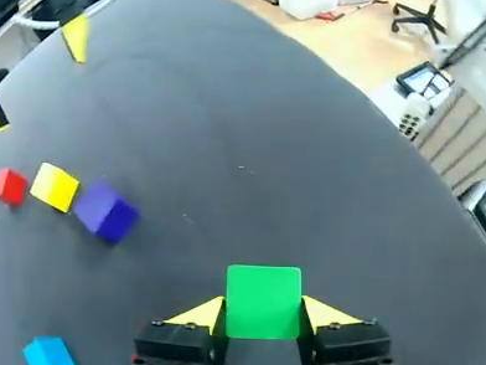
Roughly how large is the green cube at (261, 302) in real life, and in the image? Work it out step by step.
Actual span ≈ 3.1 cm
Edges: (224, 301), (300, 304)
Apparent span = √((300 − 224)² + (304 − 301)²) = 76 px
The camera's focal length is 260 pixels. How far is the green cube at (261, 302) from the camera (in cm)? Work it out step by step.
Depth = focal length × actual span ÷ apparent span = 260 × 3.1 ÷ 76 = 10.6 cm
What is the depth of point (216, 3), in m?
0.277
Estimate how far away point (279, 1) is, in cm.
138.4
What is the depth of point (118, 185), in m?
0.189
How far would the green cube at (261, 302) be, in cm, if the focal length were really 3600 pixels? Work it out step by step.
Depth = focal length × actual span ÷ apparent span = 3600 × 3.1 ÷ 76 = 146.8 cm
